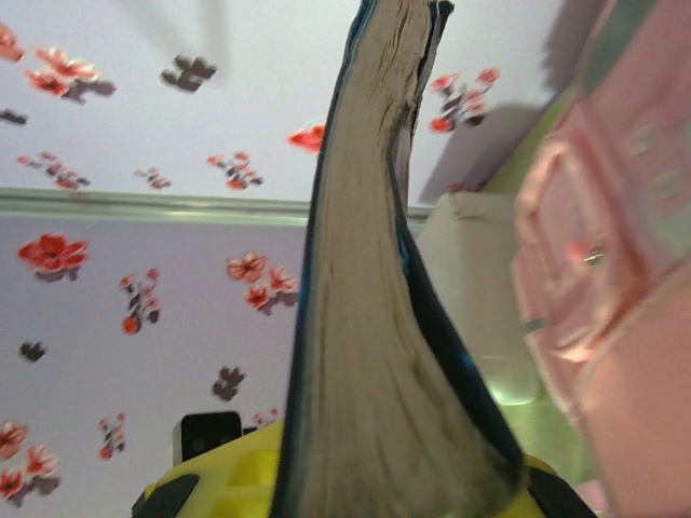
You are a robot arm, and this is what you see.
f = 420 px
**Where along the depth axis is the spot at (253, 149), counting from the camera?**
It's roughly 58.9 cm from the lens.

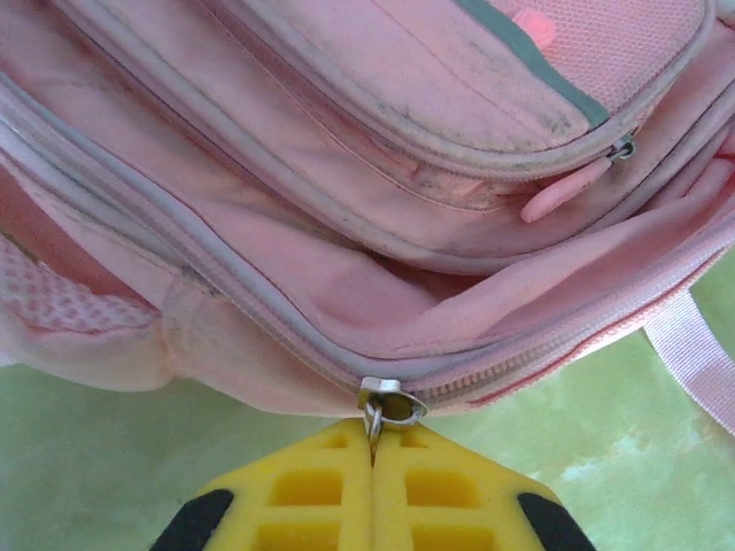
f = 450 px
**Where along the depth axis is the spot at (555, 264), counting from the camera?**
It's roughly 10.9 cm from the lens.

